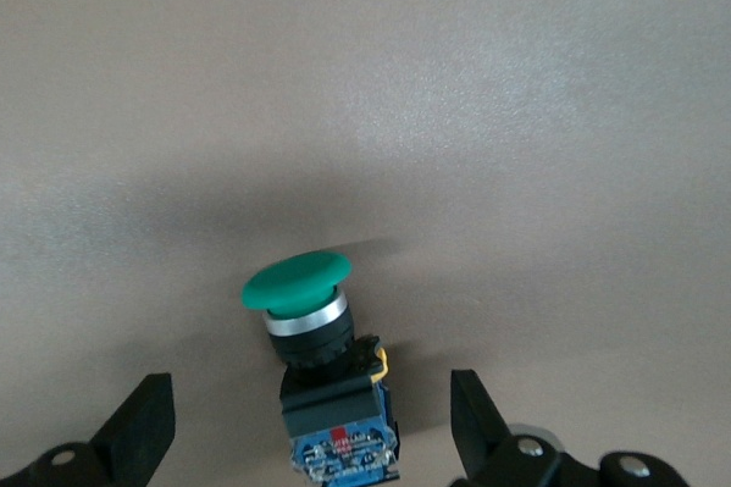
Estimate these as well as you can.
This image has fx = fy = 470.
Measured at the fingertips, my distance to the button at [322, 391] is 0.2 in.
